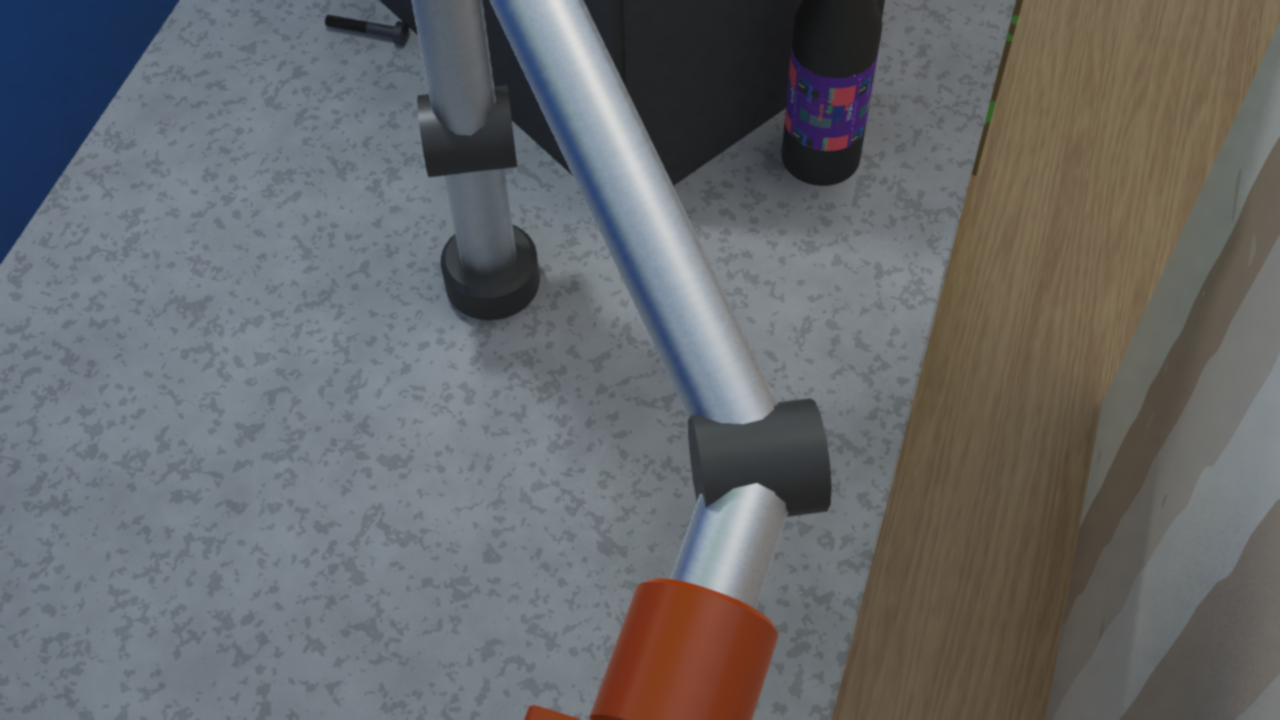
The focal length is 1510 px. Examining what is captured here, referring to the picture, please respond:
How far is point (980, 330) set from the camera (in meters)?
1.929

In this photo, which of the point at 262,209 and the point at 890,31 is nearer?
the point at 262,209

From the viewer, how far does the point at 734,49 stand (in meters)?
1.060

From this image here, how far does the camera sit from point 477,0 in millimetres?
851

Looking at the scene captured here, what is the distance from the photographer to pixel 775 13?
1.066 meters

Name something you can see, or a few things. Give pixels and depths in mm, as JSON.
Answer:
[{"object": "bolt", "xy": [371, 28], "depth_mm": 1203}]

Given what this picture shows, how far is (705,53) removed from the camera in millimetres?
1037

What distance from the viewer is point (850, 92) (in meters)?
1.043

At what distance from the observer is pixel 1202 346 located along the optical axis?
1.296 meters

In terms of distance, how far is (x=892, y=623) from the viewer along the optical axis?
1.713 meters

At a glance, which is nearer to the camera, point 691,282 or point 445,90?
point 691,282

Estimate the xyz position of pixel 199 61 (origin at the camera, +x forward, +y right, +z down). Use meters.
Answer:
(1.204, -0.352, -0.239)

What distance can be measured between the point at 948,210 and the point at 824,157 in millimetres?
101

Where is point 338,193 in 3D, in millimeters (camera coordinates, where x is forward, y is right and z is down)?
(1128, -226, -125)

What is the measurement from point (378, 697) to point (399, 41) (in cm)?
54.1

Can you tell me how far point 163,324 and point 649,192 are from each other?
1.707 feet

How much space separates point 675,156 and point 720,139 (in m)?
0.048

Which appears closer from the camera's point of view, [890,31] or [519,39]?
[519,39]
